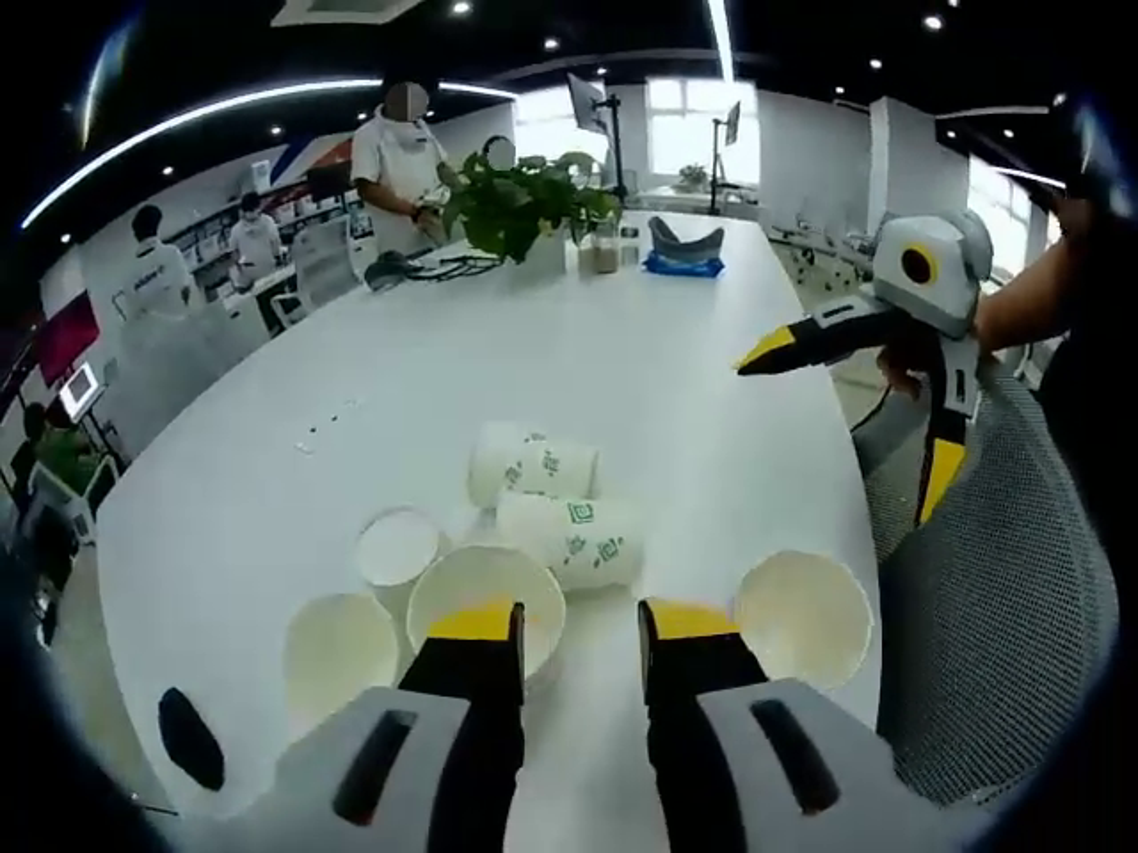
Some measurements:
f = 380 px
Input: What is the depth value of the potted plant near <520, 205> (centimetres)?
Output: 62.0
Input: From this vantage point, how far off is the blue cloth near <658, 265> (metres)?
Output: 0.762
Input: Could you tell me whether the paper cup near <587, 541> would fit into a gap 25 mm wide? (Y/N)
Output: N
